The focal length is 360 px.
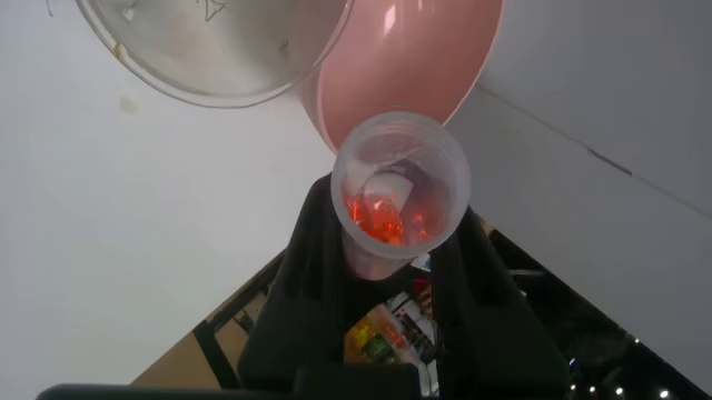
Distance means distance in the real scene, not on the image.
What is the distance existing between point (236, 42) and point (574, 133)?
1.078 feet

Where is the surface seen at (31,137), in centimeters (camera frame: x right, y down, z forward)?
(-15.9, -3.3, 17.7)

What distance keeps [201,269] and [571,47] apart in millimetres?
364

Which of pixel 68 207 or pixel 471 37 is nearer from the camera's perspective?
pixel 68 207

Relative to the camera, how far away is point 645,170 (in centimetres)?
32.5

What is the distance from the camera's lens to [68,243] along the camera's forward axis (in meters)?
0.224

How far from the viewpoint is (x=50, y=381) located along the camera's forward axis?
0.954 ft

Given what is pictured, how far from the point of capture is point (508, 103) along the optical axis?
1.338ft

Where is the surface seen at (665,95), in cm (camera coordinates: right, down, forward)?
(22.7, -7.9, 26.0)

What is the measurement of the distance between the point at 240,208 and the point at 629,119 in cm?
33.4

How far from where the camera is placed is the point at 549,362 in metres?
0.067

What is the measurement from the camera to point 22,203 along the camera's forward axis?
193 millimetres

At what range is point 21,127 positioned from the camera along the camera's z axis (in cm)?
17.1

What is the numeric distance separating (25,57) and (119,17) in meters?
0.043

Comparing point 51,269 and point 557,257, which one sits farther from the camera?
point 557,257

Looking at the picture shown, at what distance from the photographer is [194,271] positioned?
1.040 ft

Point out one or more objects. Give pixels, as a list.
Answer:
- red tube [401, 195]

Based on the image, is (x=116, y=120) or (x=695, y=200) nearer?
(x=116, y=120)
